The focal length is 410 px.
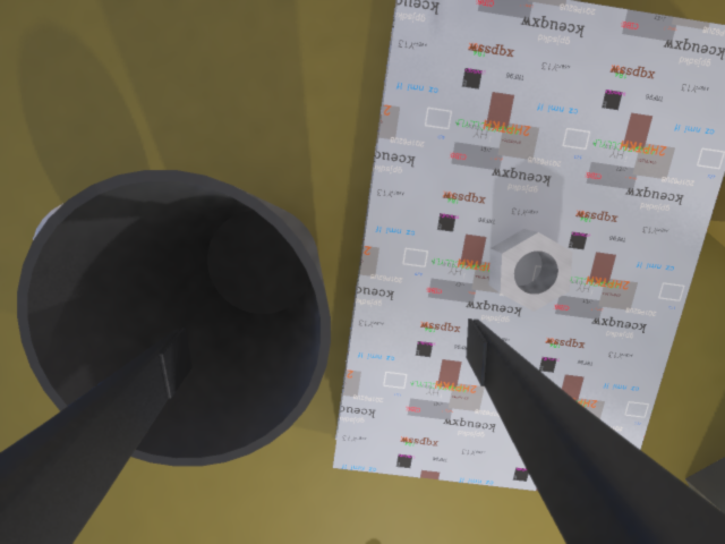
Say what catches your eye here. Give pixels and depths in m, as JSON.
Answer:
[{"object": "nut", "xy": [547, 277], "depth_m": 0.197}, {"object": "book", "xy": [500, 163], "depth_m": 0.195}, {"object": "cup", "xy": [177, 277], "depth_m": 0.196}]

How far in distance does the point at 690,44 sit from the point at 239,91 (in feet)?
0.698

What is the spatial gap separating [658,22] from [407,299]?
0.551ft

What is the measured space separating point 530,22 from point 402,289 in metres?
0.134

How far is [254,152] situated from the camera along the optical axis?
218 mm

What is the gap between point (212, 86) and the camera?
8.32 inches

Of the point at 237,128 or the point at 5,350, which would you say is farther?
the point at 5,350

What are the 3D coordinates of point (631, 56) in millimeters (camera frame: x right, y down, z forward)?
(122, -97, 186)

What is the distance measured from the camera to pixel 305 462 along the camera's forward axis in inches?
10.06

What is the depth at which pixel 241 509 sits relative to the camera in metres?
0.262

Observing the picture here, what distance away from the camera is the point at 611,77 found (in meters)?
0.188

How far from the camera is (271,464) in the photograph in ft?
0.838

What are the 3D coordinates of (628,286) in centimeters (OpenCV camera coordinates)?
(13.4, 0.7, 20.7)

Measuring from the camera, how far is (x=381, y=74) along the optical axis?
21.1 cm

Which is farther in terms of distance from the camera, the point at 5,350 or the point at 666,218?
the point at 5,350

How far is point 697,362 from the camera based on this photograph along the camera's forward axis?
0.245 m

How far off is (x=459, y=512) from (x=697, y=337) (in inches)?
7.06
